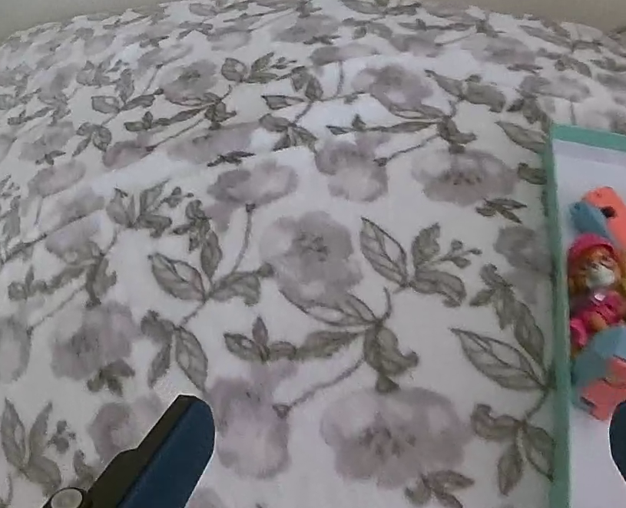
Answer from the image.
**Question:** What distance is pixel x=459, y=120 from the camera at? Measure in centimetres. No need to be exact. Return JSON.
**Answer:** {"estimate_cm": 37}

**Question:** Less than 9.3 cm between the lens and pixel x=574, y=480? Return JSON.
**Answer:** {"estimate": false}

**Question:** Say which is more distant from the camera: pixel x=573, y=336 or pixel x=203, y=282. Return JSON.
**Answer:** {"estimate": "pixel x=203, y=282"}

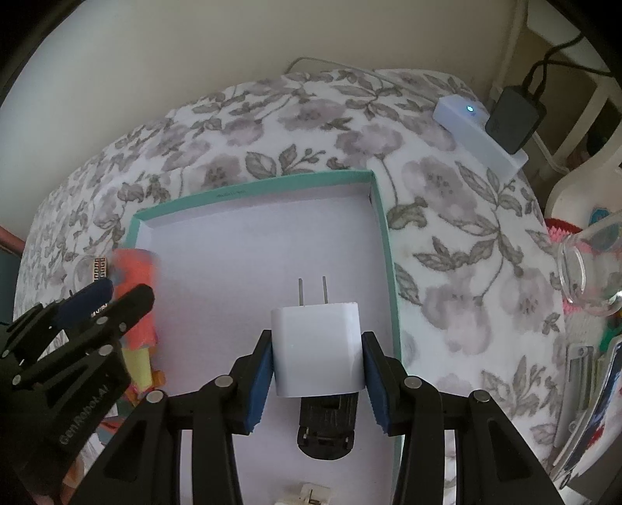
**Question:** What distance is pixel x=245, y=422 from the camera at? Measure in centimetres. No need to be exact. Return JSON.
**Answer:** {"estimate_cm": 6}

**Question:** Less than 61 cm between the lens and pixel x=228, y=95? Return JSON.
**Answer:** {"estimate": true}

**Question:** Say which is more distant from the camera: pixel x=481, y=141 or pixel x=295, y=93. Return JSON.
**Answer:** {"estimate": "pixel x=295, y=93"}

